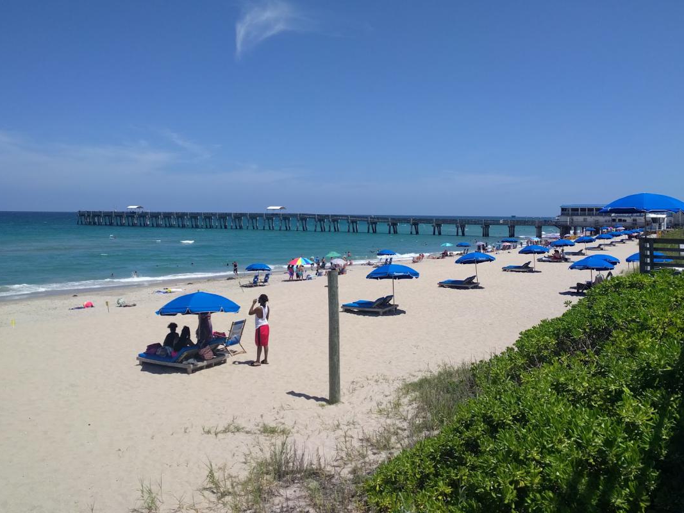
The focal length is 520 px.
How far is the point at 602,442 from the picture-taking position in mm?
3041

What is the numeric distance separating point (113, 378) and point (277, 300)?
9501 mm

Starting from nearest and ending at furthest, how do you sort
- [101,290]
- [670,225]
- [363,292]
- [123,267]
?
[363,292] < [101,290] < [123,267] < [670,225]

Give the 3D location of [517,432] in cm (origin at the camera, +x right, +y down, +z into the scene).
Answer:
(123, 123, 364)

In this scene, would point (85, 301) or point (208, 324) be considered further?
point (85, 301)

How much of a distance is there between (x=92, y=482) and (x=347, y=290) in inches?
637

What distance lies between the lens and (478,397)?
4816 millimetres

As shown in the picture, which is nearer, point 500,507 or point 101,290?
point 500,507

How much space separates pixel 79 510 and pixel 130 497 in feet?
1.53

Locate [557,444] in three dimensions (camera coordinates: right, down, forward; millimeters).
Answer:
(1329, 1158, 3203)

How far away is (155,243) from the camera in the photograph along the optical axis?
57.7m

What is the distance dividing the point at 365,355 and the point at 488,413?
6630 millimetres

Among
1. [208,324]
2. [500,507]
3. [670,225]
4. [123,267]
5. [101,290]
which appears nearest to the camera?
[500,507]

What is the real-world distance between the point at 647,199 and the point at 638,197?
18 centimetres

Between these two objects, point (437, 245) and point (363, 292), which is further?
point (437, 245)

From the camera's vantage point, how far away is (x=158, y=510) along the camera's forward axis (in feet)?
16.5

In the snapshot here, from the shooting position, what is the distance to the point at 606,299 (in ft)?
23.9

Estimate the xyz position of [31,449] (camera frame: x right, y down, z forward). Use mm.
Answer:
(-3875, 2409, 6614)

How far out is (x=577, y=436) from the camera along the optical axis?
3191 mm

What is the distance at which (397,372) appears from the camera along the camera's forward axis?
9.30 meters

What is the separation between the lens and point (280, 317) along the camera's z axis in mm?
14989

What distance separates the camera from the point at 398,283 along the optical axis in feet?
73.2

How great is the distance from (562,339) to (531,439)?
3256 millimetres
